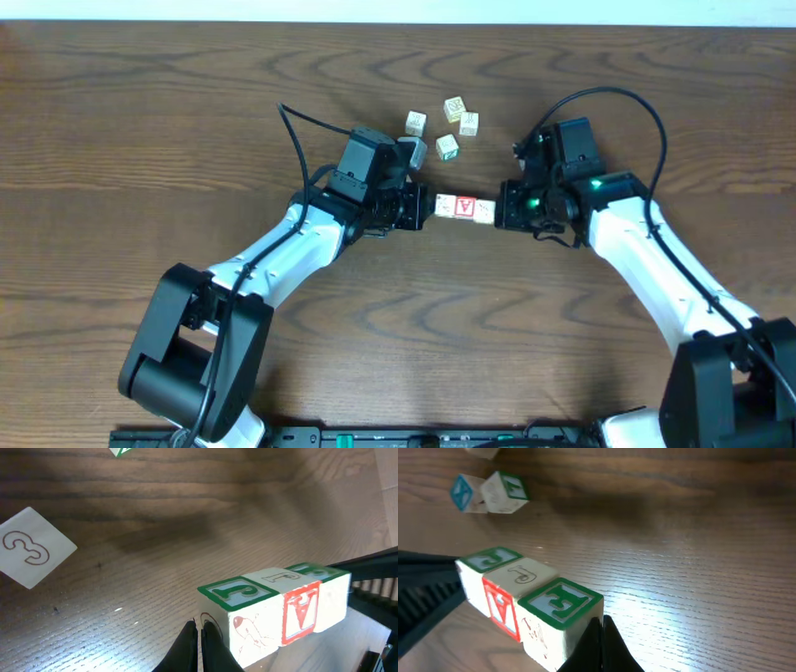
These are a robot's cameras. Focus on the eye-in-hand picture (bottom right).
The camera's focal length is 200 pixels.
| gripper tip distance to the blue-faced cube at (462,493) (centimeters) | 21.3 |
